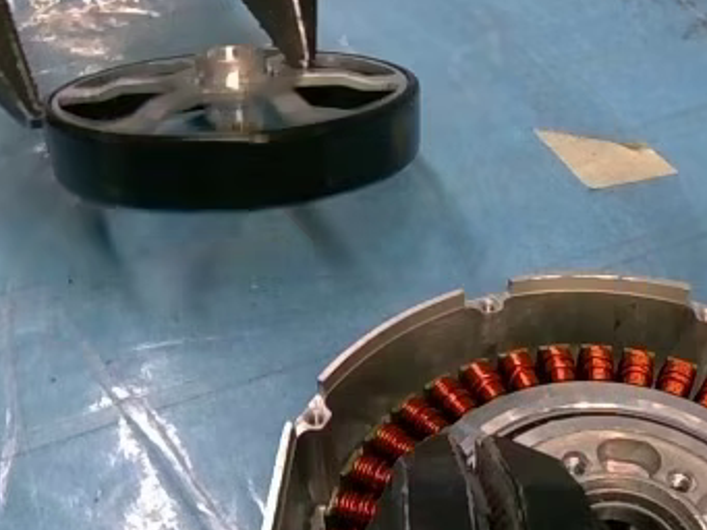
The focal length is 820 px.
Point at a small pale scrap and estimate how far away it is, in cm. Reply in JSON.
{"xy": [600, 162], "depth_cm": 22.2}
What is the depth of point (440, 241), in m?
0.198
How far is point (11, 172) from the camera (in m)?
0.214
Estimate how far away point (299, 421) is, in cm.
11.6
